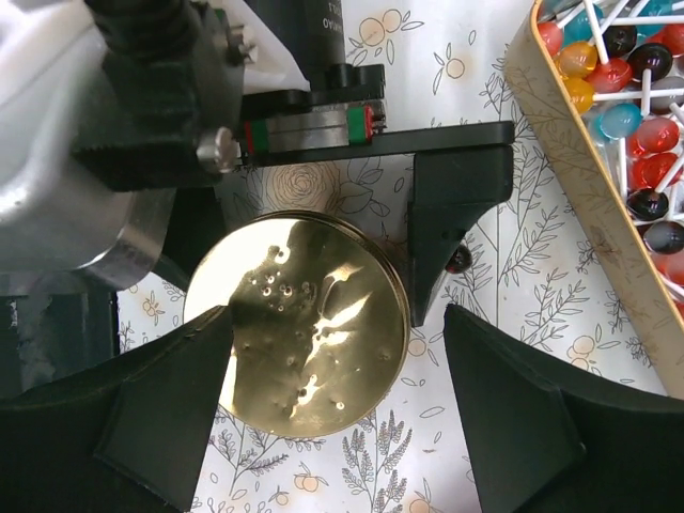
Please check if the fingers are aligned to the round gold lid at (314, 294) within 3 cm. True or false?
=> true
